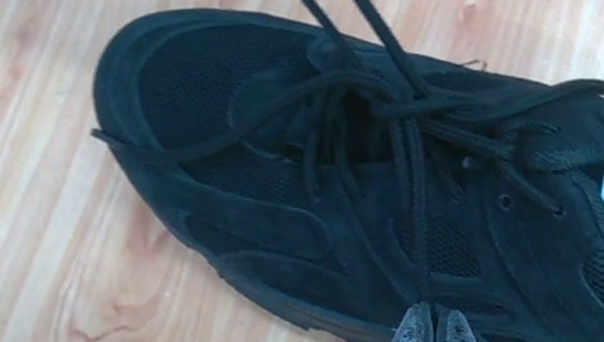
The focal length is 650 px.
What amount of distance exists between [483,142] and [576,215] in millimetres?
32

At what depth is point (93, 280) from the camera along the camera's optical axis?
0.926 ft

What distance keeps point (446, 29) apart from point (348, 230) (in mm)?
128

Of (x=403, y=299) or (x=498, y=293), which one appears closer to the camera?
(x=498, y=293)

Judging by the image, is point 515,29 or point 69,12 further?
point 69,12

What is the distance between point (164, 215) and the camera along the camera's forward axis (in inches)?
9.61

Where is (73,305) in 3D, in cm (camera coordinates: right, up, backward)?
(-9.0, -5.5, -28.1)

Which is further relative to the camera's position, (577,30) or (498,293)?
(577,30)

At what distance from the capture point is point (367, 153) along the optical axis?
196mm

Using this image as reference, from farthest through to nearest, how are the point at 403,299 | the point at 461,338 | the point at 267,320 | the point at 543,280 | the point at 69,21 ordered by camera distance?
the point at 69,21 > the point at 267,320 > the point at 403,299 > the point at 543,280 > the point at 461,338

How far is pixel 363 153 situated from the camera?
197 mm

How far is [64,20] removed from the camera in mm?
317

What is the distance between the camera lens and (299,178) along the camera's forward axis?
20.5cm

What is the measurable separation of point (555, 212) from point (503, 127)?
0.029 meters

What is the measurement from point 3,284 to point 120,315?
0.164 feet

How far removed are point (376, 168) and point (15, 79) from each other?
0.190m

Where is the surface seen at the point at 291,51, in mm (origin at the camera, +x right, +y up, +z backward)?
(-2, 38, -218)

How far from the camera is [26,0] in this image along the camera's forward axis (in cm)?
32.3

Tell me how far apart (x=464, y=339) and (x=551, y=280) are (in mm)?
60

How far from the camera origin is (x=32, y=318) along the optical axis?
0.282m

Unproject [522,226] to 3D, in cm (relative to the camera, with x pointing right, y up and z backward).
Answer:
(5.9, -1.4, -16.6)

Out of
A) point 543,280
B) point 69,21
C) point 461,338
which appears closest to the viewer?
point 461,338

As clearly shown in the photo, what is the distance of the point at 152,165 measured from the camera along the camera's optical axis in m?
0.231
